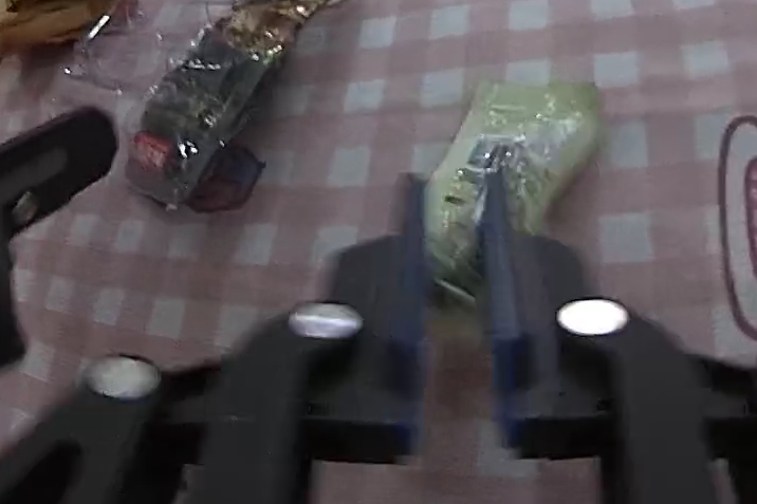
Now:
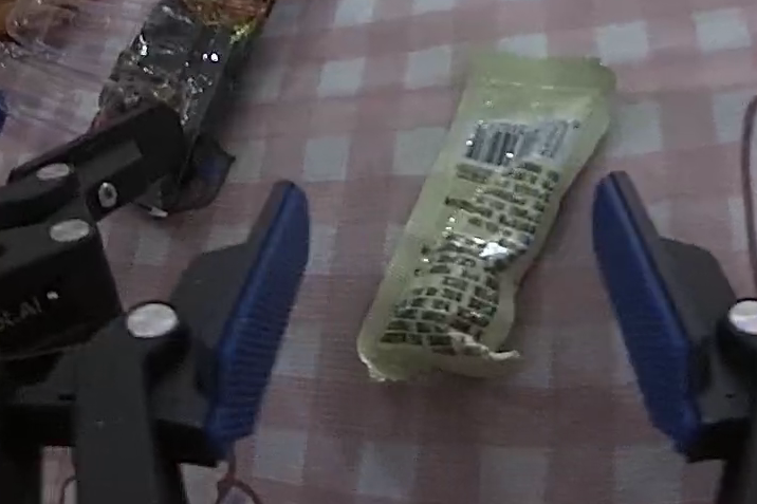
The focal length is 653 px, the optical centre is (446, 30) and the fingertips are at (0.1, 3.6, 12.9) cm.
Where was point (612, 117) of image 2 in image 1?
[600, 135]
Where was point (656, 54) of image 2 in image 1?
[645, 80]
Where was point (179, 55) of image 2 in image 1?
[216, 73]
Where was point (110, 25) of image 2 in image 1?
[144, 40]
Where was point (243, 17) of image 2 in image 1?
[277, 43]
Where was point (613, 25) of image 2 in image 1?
[609, 53]
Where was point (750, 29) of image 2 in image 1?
[731, 58]
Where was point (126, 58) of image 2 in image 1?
[166, 73]
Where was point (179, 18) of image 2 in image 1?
[220, 42]
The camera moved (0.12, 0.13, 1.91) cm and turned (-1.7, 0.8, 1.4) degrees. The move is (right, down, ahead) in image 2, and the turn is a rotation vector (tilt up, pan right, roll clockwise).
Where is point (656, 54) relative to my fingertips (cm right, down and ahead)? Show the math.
Match in image 1: (645, 80)
Lens distortion: small
Without the rotation = (645, 80) rotated by (1.7, -0.8, -1.4) degrees = (636, 56)
Disparity in x = 636 - 656 = -20 px
Pixels from centre = 636 - 446 = 190 px
Depth = (focal length * move right - pixels from centre * move ahead) / disparity = (653 * 0.12 - 190 * 1.91) / (-20) = (78.36 - 362.9) / (-20) = -284.54 / (-20) = 14.2 cm
Right of the camera = (x - centre x) * depth / focal length = (656 - 446) * 14.2 / 653 = 4.6 cm
Down from the camera = (y - centre y) * depth / focal length = (54 - 30) * 14.2 / 653 = 0.5 cm
From the fingertips = (right, down, depth) - fingertips = (4.6, 0.5, 14.2) - (0.1, 3.6, 12.9) = (4.5, -3.1, 1.3) cm
Would closing now pinch that exact spot? no
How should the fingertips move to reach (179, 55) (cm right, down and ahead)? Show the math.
Match in image 1: (216, 73)
Lens distortion: too large to triangulate
Depth ≈ 17.6 cm
Right of the camera ≈ -7.7 cm
Down from the camera ≈ 0.7 cm
From the fingertips = (right, down, depth) - fingertips = (-7.7, 0.7, 17.6) - (0.1, 3.6, 12.9) = (-7.8, -2.9, 4.7) cm
Would closing now pinch that exact spot? no
